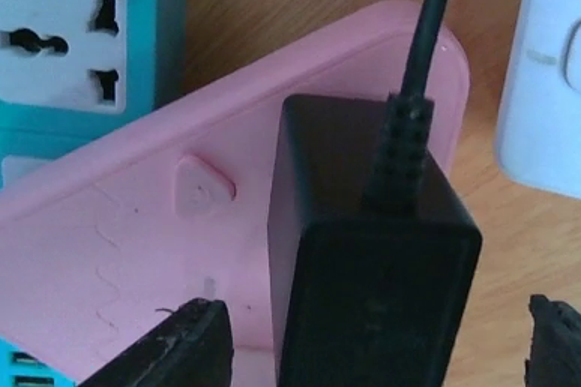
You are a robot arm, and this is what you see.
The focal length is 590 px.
For the teal strip at (62, 54) to be deleted by the crop, which half of the frame should be trimmed off, right or left? Answer: left
In normalised coordinates running from -1 at the left edge to +1 at the right edge, is the teal strip at (62, 54)'s horizontal coordinate negative or positive? Answer: negative
Which way must the camera pan, right or left, for the pink power strip at (123, 234) to leave the frame without ever passing the middle? Answer: right
If depth keying removed only the more distant of the black plug at (376, 266) and the pink power strip at (123, 234), would the pink power strip at (123, 234) stay in the picture? Answer: no
An instruction says 'move ___ from the black plug at (376, 266) to reach the pink power strip at (123, 234)' in the camera's view. Which word would make it wrong, left or right? Answer: right
